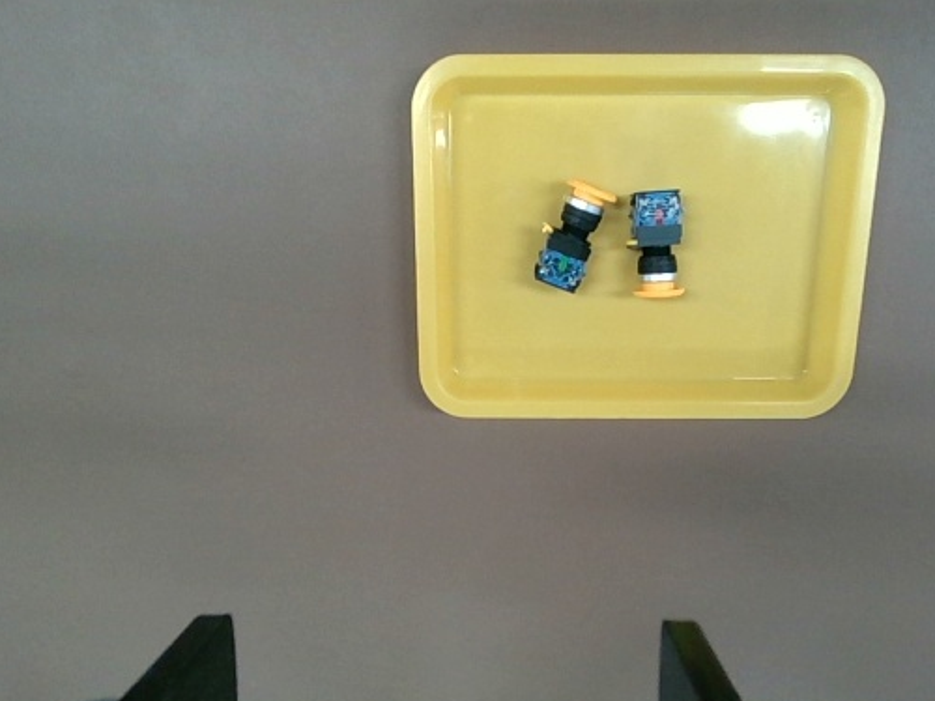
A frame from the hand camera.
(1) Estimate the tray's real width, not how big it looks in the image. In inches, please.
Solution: Around 13.2 in across.
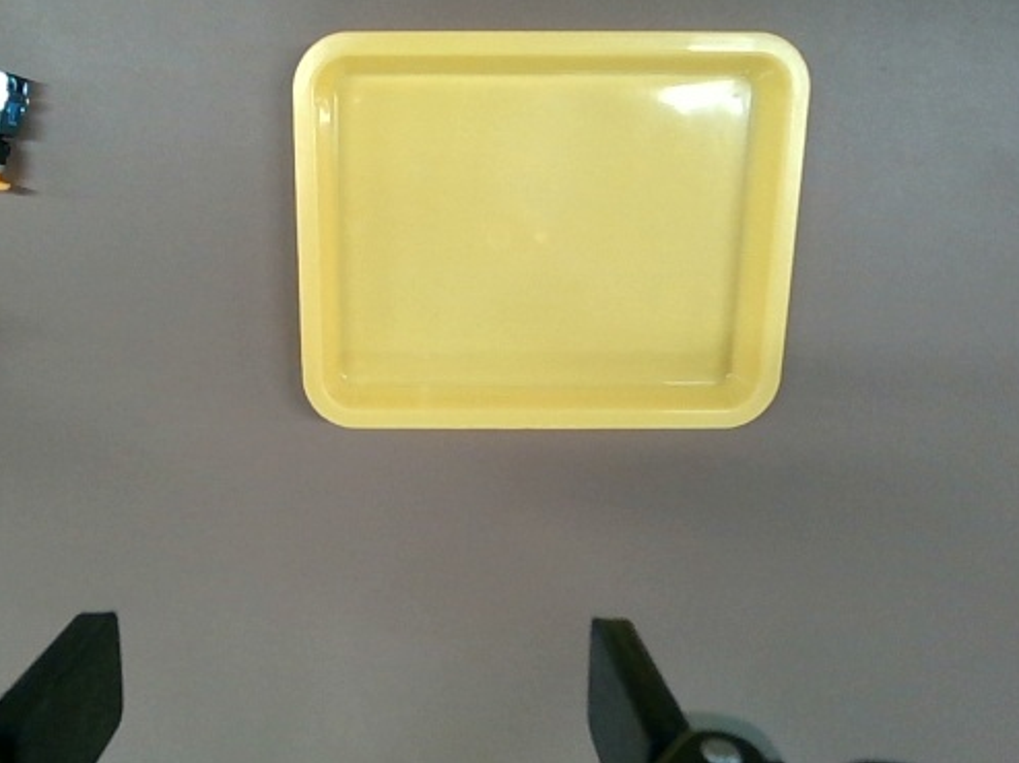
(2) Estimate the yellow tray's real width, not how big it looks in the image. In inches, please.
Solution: Around 13.1 in across.
